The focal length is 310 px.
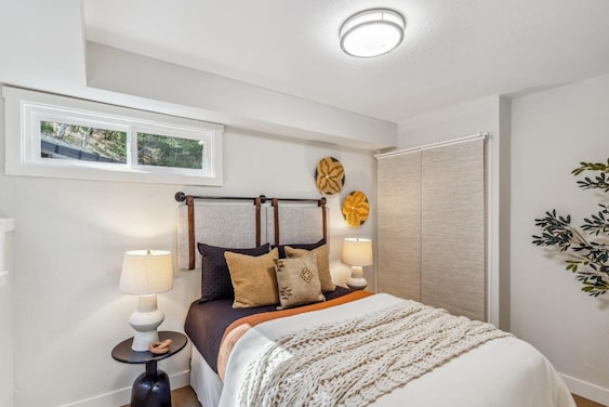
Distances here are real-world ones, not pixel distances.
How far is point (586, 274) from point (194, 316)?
9.79 feet

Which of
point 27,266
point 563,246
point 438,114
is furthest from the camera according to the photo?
point 438,114

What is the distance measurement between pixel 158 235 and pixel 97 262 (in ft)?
1.45

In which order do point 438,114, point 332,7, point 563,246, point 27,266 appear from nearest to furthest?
point 332,7 < point 27,266 < point 563,246 < point 438,114

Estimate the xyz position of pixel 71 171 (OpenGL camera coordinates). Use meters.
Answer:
(-1.60, 0.22, -2.07)

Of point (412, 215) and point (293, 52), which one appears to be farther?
point (412, 215)

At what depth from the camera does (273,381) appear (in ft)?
4.34

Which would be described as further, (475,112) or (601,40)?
(475,112)

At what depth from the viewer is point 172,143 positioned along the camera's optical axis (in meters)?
2.59

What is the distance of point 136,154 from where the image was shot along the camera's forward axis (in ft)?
7.86

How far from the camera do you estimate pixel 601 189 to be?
237cm

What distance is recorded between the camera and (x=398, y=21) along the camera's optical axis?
5.51ft

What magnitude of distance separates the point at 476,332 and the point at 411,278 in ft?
5.55

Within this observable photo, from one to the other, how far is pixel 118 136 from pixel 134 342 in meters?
1.52

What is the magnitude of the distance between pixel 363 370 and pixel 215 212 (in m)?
1.79

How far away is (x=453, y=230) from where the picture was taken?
3.02m

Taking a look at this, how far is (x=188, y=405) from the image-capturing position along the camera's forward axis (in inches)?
86.7

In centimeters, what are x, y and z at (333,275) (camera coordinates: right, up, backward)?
(33, -81, -345)

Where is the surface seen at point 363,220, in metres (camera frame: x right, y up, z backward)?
(0.71, -0.21, -3.70)

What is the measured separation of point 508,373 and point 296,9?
2.01 m

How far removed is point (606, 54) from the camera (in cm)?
212

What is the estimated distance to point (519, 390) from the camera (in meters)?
1.33

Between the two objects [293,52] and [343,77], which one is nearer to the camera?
[293,52]
